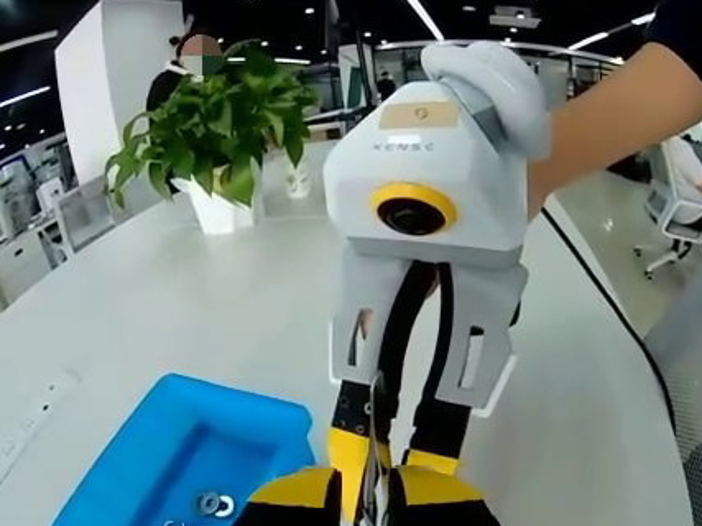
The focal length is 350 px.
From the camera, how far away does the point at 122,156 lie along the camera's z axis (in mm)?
494

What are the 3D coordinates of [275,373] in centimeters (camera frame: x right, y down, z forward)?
(-6.5, 9.3, 27.8)

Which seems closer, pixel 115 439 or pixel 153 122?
pixel 115 439

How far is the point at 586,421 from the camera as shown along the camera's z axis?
186mm

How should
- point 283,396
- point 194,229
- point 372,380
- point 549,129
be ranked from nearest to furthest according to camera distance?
point 549,129 → point 372,380 → point 283,396 → point 194,229

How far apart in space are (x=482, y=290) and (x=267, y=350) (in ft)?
0.745

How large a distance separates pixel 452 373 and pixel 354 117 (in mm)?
1917

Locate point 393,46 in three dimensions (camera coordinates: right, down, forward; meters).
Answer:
(0.696, -3.822, 5.200)

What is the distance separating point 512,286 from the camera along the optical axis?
0.132 m

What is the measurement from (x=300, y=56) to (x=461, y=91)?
5661 millimetres

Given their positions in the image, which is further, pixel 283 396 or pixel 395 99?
pixel 283 396

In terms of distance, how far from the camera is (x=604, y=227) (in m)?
2.312

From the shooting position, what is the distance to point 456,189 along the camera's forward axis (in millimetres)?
97

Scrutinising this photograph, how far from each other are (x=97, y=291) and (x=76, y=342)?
166 millimetres

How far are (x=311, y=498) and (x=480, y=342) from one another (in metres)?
0.090

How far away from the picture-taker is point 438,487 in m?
0.081

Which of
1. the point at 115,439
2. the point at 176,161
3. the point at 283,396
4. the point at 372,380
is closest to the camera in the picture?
the point at 372,380

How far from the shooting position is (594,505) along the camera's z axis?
0.130 m

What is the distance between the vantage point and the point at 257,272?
45.5 cm

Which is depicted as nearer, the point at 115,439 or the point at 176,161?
the point at 115,439

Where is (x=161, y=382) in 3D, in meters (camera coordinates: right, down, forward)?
(-0.133, 0.078, 0.206)

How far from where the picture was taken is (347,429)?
13.5 centimetres

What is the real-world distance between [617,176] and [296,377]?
5425 mm
